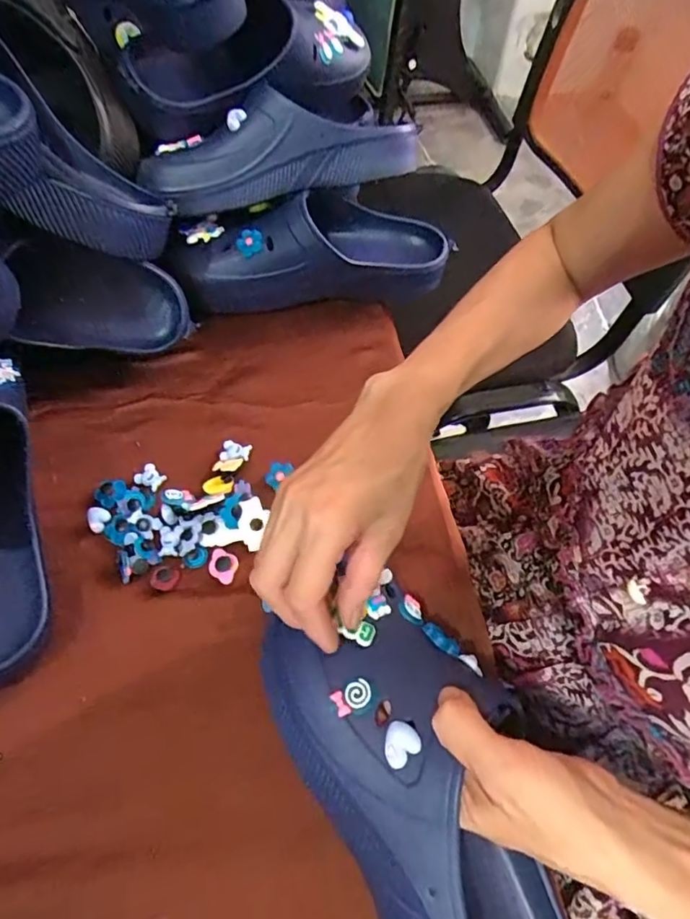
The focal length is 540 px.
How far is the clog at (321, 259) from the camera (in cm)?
53.6
